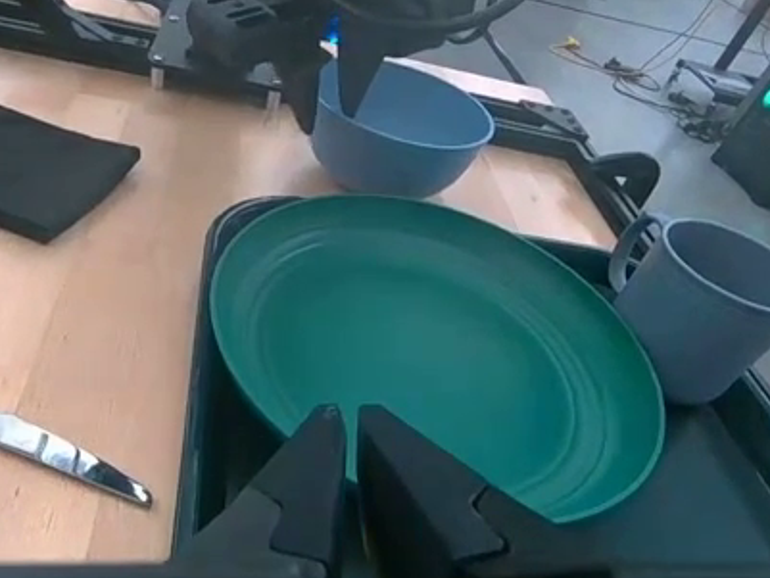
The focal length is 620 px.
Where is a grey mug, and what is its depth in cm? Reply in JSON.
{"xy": [715, 292], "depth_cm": 33.2}
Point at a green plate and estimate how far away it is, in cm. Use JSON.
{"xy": [390, 306], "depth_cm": 39.9}
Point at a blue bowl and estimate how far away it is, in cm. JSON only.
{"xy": [396, 152], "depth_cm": 43.4}
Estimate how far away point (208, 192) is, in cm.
45.6
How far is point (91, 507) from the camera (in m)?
0.262
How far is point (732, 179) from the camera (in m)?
3.196
